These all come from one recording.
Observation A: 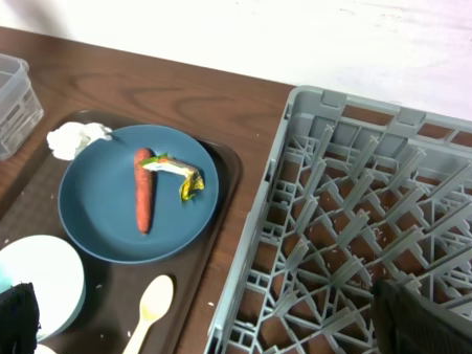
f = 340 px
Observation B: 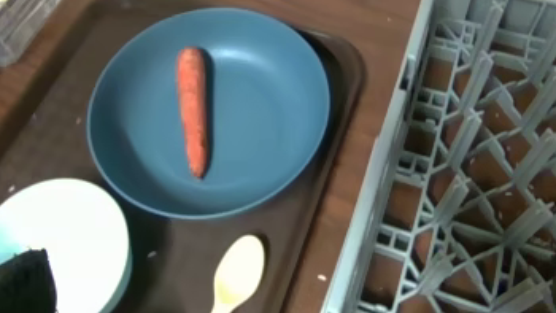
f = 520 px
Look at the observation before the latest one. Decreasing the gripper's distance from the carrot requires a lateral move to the left.
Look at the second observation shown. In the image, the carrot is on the left.
